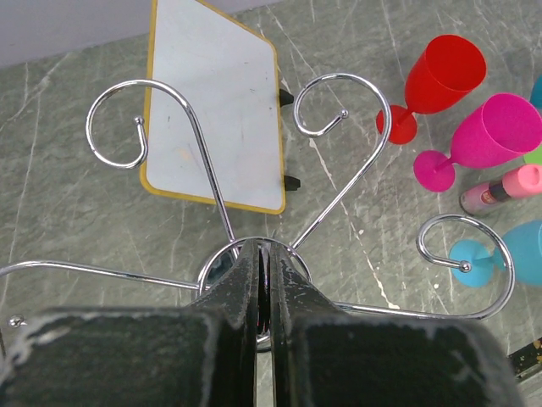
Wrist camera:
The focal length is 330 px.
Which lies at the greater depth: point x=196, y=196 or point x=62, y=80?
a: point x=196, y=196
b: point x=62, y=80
b
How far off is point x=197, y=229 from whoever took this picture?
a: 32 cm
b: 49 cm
b
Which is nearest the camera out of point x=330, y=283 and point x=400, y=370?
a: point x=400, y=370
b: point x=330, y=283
a
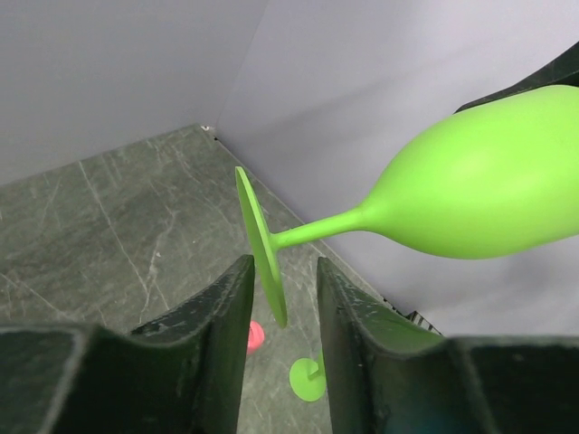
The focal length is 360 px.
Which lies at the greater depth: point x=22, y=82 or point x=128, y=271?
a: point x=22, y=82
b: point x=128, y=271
b
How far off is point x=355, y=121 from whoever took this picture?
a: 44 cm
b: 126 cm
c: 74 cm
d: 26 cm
c
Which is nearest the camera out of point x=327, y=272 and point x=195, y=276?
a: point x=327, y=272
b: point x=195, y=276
a
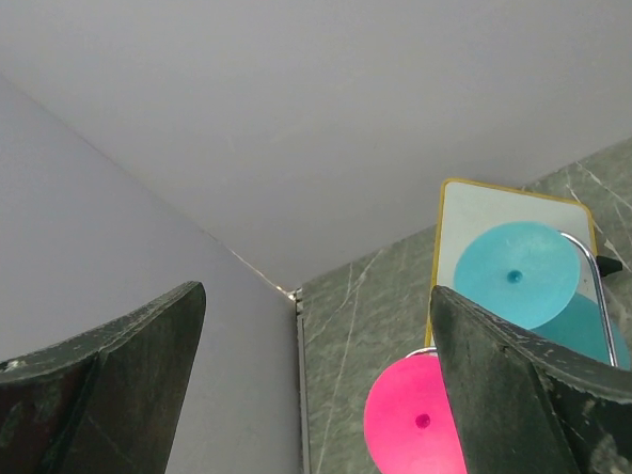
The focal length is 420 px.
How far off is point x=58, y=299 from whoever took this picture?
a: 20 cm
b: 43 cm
b
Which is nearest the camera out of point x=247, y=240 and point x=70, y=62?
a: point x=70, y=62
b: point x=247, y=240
a
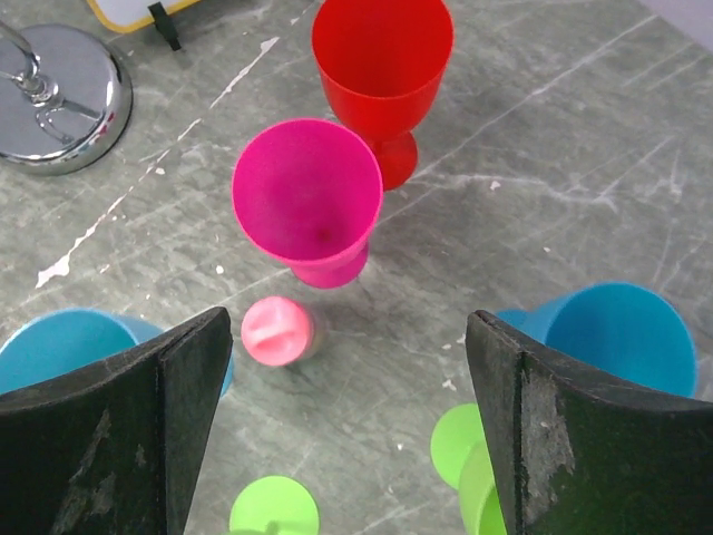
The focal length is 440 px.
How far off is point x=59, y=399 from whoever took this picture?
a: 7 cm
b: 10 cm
a
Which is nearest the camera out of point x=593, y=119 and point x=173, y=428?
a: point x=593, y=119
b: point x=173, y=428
b
